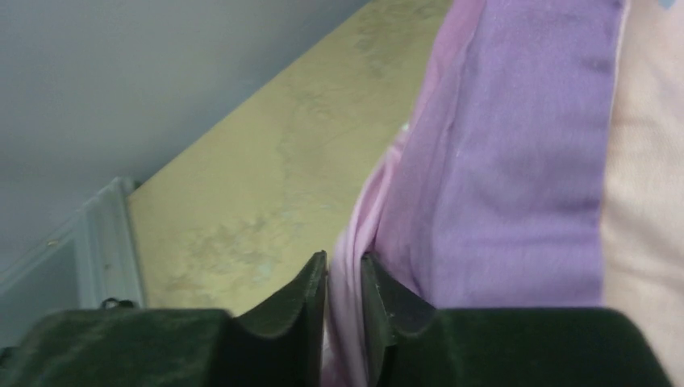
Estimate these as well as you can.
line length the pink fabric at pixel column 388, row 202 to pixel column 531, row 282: 83 mm.
